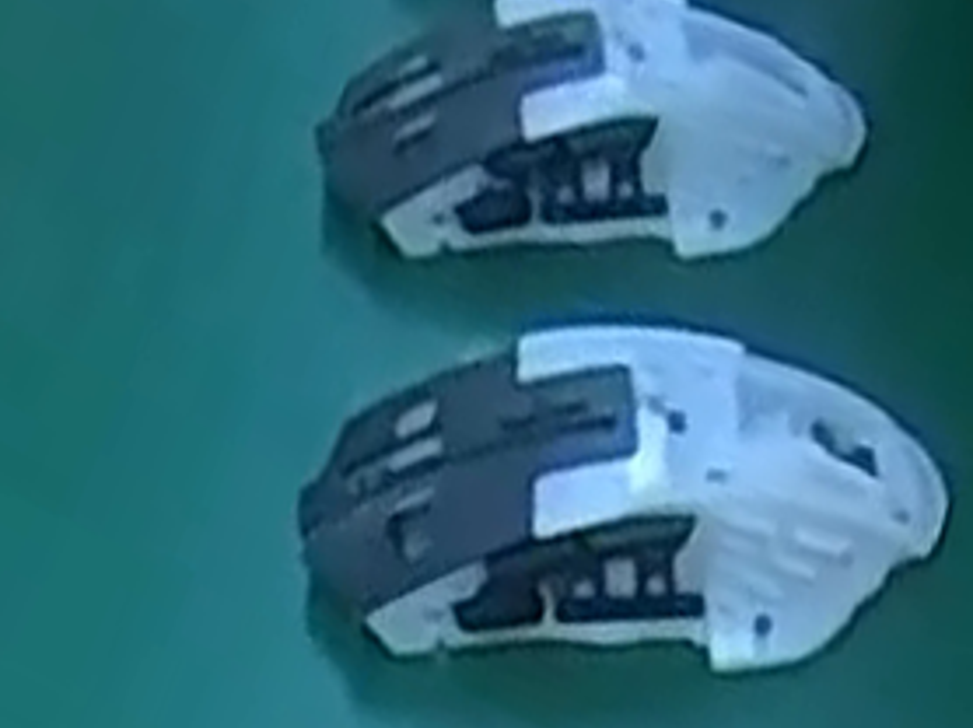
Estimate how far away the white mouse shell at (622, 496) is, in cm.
48.9
